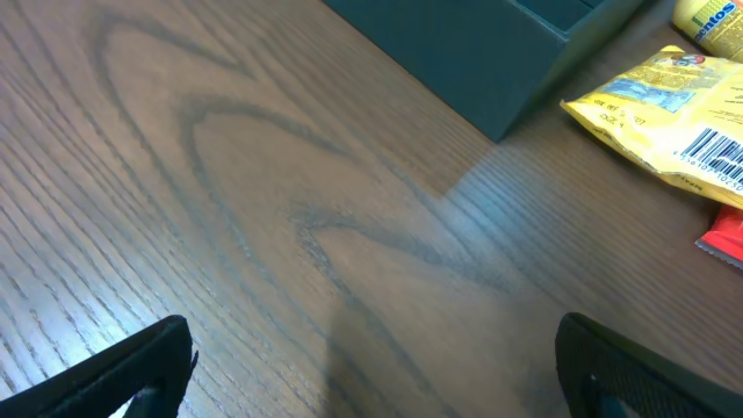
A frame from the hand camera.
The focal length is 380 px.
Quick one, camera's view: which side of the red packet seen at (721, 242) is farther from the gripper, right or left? Right
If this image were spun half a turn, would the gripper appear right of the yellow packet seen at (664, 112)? Yes
